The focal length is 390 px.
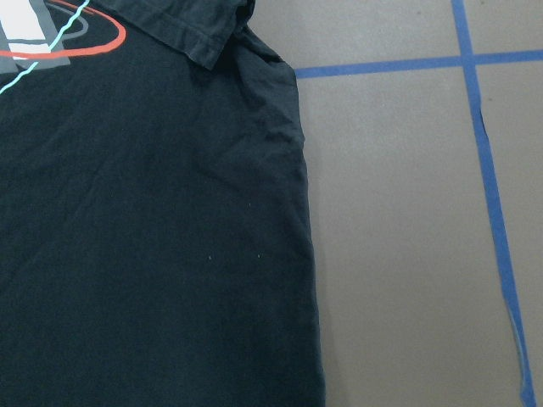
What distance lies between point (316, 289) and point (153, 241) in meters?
0.130

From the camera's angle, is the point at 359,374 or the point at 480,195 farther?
the point at 480,195

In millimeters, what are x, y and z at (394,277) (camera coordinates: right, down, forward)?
(88, 54, 283)

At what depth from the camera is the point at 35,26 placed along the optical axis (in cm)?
37.1

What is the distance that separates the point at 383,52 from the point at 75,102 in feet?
0.885

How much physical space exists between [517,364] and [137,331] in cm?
26.3

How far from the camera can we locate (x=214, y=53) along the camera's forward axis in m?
0.339

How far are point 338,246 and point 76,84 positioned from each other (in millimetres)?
267

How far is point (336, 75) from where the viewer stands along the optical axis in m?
0.334

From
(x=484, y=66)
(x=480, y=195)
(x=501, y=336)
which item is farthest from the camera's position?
(x=484, y=66)

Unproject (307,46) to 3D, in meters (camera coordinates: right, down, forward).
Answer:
(0.031, -0.138, 0.345)

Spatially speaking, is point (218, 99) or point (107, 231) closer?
point (107, 231)

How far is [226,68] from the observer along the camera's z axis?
34.3 cm

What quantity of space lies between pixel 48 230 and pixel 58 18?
20.8cm

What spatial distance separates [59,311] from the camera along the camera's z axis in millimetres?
294

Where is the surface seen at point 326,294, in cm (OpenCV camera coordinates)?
(3.9, 6.7, 28.5)

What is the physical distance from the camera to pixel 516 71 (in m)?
0.318

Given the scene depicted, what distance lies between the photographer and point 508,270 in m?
0.277

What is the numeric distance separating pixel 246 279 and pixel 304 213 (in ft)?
0.216

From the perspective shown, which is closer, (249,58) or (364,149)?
(364,149)

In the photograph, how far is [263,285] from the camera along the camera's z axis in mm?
288

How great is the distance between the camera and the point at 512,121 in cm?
30.7

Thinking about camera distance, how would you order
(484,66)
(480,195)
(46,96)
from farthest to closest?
(46,96) > (484,66) > (480,195)
